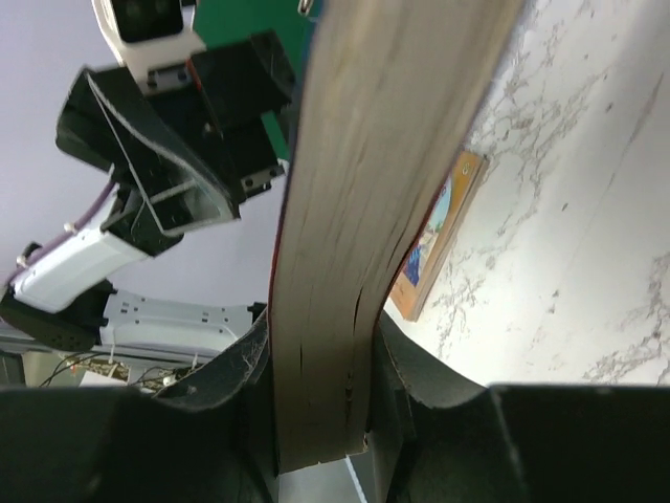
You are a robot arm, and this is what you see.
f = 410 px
depth reading for point x=130, y=282: 85.9 cm
viewer distance to point x=26, y=131: 72.0 cm
farther from camera (point x=467, y=93 vs point x=418, y=329): Point x=418, y=329
true distance point x=418, y=329 to point x=130, y=282: 65.3 cm
point x=644, y=108 vs point x=254, y=257 farther: Point x=254, y=257
point x=254, y=257 to point x=644, y=108 straight line: 74.8 cm
point x=568, y=133 observed depth: 33.5 cm
point x=26, y=131 to point x=568, y=133 straight line: 84.2 cm
